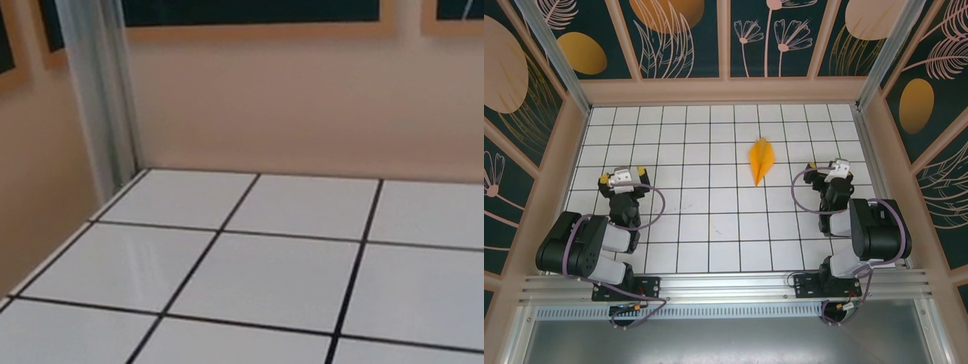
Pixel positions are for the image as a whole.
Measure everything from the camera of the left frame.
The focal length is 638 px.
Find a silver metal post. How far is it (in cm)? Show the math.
Location: (92, 10)
Edge pixels: (61, 26), (121, 14)
Size in the image = √((121 − 61)² + (26 − 14)²) = 61 px
True size ≈ 5.1 cm
Depth = focal length × true size / size in the image = 638 × 5.1 / 61 = 53.3 cm
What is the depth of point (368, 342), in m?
0.327
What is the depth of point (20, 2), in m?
0.460
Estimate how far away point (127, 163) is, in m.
0.573
